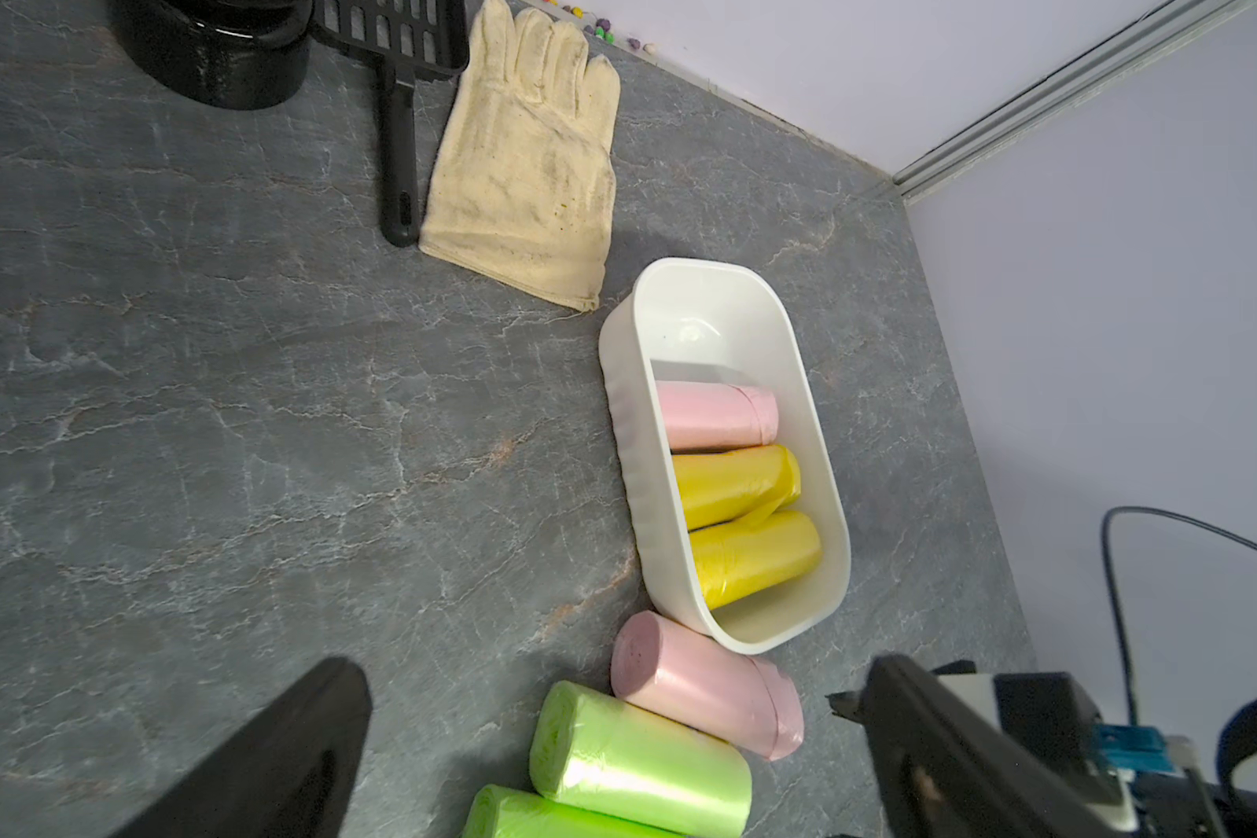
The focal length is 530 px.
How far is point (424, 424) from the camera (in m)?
0.308
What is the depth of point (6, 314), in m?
0.223
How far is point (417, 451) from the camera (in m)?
0.301
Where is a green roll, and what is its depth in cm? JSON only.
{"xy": [622, 762], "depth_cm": 27.3}
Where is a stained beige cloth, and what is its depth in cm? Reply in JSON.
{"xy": [523, 177], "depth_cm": 39.1}
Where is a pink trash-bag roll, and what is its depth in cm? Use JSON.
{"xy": [674, 674], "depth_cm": 30.0}
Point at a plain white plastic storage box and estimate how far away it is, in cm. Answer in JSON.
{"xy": [701, 324], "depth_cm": 46.2}
